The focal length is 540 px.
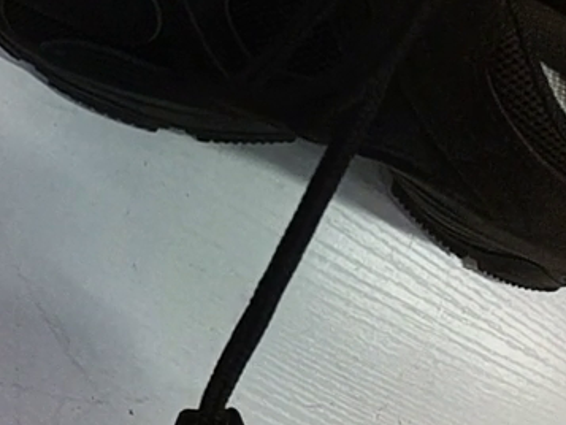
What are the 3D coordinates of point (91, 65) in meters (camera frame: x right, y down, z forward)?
(-0.055, -0.042, 0.145)

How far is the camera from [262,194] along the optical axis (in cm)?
19.1

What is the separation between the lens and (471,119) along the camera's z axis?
11.2 cm

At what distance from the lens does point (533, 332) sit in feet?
0.662

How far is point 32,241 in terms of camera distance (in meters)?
0.180

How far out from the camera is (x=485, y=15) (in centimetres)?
10.2

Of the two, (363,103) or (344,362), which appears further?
(344,362)

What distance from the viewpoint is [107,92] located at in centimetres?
16.0

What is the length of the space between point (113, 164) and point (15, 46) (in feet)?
0.178

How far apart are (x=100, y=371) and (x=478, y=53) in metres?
0.158

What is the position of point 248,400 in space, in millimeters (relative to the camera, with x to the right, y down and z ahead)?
(-11, 67, 186)

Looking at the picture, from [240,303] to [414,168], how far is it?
0.083m

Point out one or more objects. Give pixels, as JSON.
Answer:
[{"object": "black lace", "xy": [332, 178]}]

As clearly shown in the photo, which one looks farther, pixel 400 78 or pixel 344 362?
pixel 344 362

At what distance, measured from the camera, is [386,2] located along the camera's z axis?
10.6cm

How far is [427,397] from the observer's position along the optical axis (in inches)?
7.67

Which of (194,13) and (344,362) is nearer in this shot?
(194,13)

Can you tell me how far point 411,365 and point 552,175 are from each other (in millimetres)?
104
